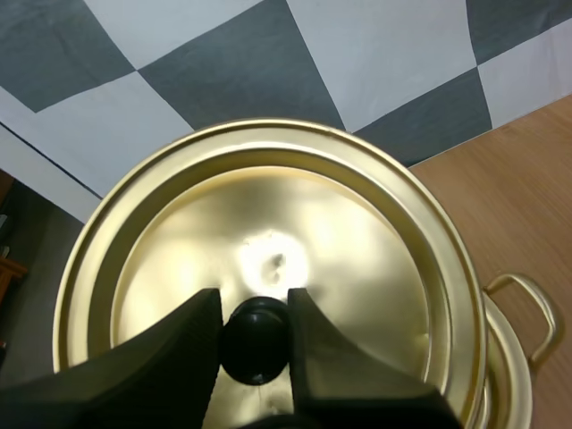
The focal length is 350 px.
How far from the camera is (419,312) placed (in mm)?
146

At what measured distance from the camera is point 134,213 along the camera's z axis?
15.5 cm

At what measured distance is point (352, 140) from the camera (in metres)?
0.150

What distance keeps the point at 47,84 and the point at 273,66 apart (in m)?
0.228

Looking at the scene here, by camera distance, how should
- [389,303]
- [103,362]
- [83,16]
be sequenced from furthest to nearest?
[83,16]
[389,303]
[103,362]

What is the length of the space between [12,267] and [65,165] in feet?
6.935

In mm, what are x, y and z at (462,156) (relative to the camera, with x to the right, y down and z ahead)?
(199, -66, 404)

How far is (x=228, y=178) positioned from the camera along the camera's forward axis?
162 mm

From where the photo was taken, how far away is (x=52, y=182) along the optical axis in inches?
17.10

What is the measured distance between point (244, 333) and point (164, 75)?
0.311 m

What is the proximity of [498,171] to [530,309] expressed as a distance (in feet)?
0.507

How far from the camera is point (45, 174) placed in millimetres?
425

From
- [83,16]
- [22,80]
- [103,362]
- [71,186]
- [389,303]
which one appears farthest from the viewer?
[71,186]

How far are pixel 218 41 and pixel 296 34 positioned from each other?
7.5cm

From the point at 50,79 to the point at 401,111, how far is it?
370 mm

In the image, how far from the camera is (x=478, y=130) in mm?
412

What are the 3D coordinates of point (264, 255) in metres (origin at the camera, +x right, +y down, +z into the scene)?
(-0.012, 0.019, 0.155)

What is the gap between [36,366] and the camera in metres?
1.620

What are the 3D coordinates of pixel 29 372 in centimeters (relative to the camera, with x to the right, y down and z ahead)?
(-123.9, 74.8, 162.1)

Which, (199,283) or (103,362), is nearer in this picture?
(103,362)

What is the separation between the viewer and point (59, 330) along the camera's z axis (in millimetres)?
143

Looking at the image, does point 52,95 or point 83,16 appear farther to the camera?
point 52,95

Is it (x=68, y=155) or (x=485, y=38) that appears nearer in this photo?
(x=485, y=38)
